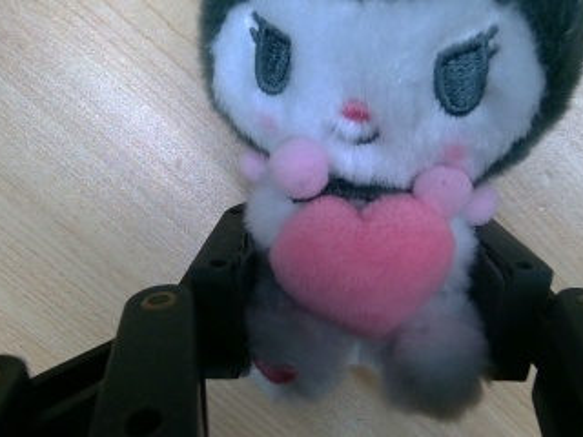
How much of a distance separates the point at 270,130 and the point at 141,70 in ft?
0.211

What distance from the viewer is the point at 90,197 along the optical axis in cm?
11.7

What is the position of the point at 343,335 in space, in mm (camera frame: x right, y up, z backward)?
(9, -19, -65)

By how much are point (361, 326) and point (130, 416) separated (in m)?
0.034

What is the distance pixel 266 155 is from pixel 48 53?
8.0cm

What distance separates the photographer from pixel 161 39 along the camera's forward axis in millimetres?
107

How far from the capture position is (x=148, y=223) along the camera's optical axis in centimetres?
11.7

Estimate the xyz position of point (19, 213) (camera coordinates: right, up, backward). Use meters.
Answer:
(-0.079, 0.001, -0.121)

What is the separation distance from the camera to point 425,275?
0.059 metres

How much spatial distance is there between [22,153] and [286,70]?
9.5 cm

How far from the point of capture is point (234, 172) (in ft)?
0.367

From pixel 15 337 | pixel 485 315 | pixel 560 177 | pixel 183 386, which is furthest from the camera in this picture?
pixel 15 337

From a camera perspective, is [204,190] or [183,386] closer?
[183,386]

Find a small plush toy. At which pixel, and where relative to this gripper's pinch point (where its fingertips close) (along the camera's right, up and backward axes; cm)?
(372, 101), offset (-0.6, 2.3, 5.7)

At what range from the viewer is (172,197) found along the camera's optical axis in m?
0.115

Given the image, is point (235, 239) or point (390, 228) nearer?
point (390, 228)

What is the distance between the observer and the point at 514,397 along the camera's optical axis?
0.383 feet

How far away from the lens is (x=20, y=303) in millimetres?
126
